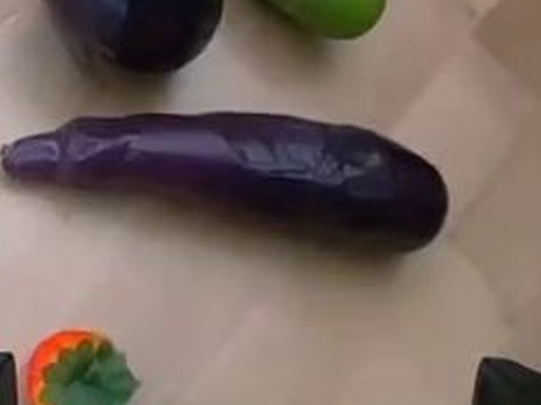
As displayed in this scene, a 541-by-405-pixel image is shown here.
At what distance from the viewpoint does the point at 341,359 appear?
278 mm

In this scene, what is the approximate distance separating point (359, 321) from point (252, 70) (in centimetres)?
11.1

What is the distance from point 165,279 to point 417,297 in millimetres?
108

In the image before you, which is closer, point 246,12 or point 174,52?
point 174,52

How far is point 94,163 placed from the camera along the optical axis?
0.790 feet

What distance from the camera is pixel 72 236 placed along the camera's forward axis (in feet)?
0.811

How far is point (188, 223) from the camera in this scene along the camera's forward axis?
0.882 feet

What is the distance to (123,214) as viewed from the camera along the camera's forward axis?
25.9cm

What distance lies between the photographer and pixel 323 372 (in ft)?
0.897

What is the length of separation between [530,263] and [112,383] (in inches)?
8.13

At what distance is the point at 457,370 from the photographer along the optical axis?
0.301m

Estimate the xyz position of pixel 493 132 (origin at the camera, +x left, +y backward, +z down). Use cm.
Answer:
(-10.1, -35.4, -3.1)

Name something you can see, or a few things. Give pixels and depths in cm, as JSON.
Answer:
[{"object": "small orange-red fruit", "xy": [81, 381], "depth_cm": 20.8}, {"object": "long eggplant", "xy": [228, 174], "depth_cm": 25.1}]

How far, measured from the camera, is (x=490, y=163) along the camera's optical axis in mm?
347

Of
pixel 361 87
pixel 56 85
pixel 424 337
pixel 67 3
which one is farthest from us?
pixel 361 87

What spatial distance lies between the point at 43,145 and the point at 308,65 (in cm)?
12.8

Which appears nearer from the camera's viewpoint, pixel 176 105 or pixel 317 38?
pixel 176 105

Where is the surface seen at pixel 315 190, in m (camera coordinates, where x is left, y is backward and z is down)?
(-0.015, -0.260, -0.004)
